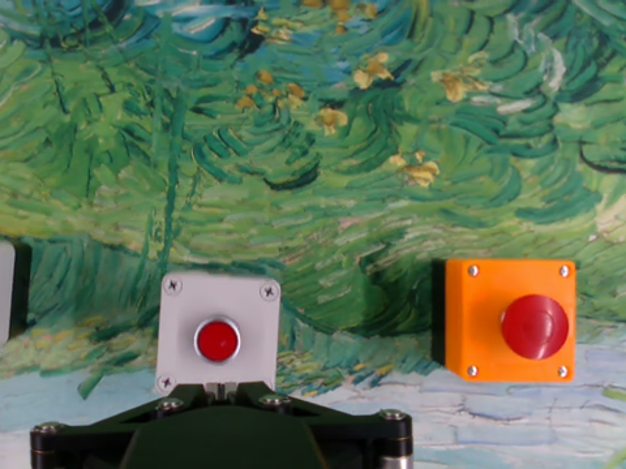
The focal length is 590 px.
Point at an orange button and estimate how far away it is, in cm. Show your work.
Position in the image: (510, 319)
Edges: (510, 259), (510, 381)
Size in pixels = 381 − 259 = 122 px
Physical size ≈ 7.8 cm
Depth = focal length × physical size ÷ size in pixels = 590 × 7.8 ÷ 122 = 37.7 cm
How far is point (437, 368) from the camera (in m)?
0.443
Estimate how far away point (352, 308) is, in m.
0.444
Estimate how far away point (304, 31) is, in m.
0.444
